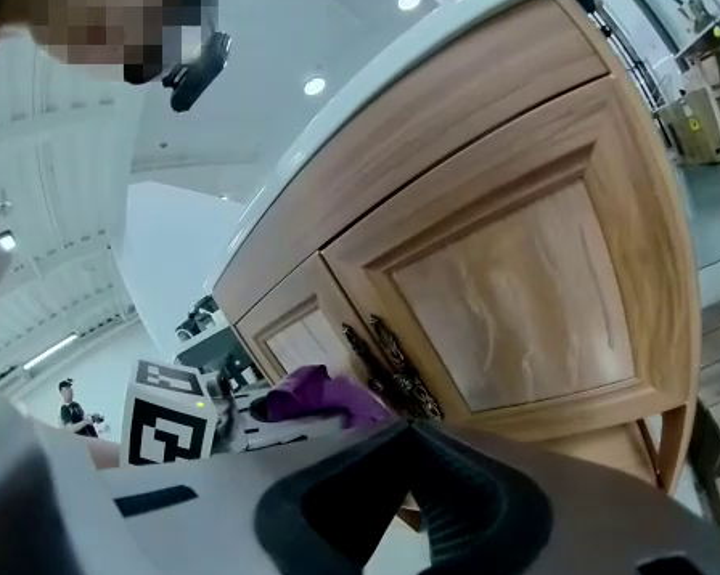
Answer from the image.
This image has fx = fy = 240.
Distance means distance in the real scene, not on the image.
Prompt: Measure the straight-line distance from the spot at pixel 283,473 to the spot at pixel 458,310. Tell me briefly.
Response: I get 17.5 cm.

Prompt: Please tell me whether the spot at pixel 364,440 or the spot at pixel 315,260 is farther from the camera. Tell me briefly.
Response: The spot at pixel 315,260 lies farther out.

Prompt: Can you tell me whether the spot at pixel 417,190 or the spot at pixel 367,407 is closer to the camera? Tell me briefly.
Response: That would be the spot at pixel 417,190.

